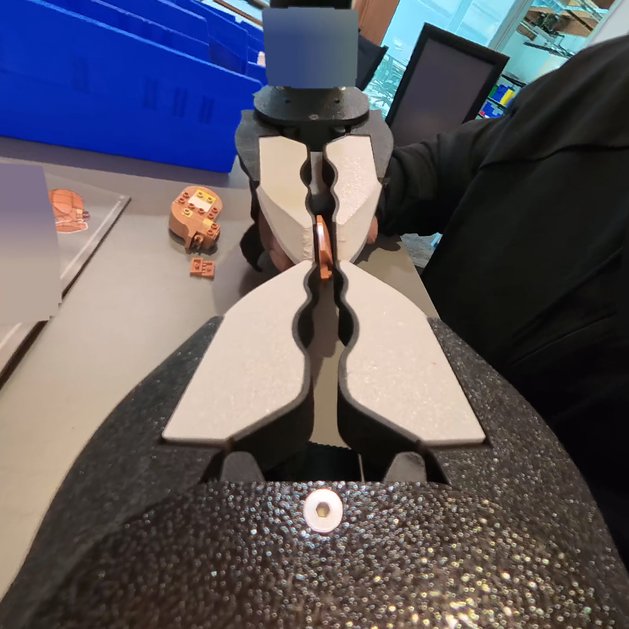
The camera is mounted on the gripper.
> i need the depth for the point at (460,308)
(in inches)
13.0
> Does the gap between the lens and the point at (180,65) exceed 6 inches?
yes
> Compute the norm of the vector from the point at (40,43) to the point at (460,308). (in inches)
15.9
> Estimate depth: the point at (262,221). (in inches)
7.7
